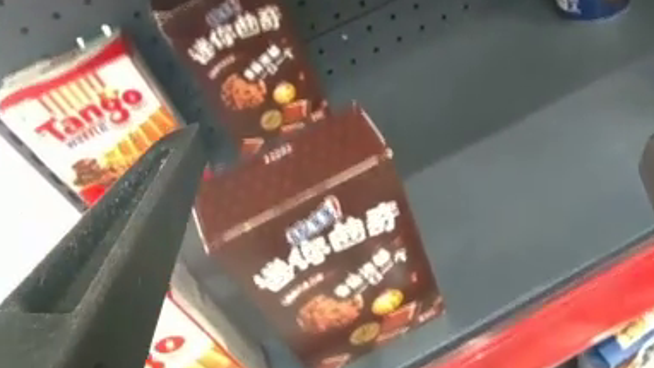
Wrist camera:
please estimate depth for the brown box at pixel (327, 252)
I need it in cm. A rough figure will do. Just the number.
27
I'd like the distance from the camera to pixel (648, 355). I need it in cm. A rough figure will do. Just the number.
55
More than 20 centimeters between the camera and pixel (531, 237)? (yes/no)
Yes
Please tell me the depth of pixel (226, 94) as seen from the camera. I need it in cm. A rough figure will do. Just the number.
45
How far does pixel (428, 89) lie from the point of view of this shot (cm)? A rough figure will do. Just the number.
49
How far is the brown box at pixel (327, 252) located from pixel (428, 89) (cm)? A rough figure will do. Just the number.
27
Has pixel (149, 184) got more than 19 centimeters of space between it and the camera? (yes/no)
No
